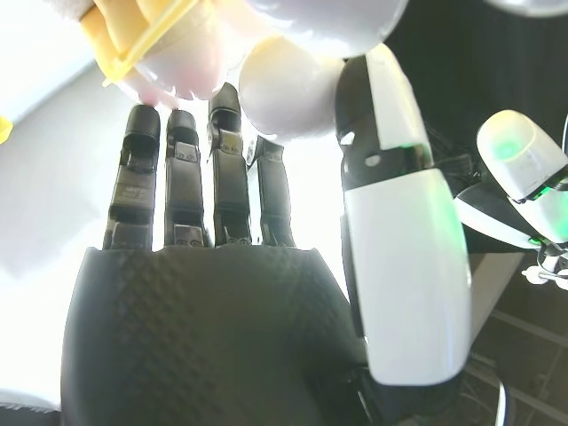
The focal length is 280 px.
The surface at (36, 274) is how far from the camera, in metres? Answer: Approximately 0.320 metres.
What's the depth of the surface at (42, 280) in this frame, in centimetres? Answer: Estimated at 32.4 centimetres.
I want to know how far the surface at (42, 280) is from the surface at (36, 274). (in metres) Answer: Just about 0.010 metres.
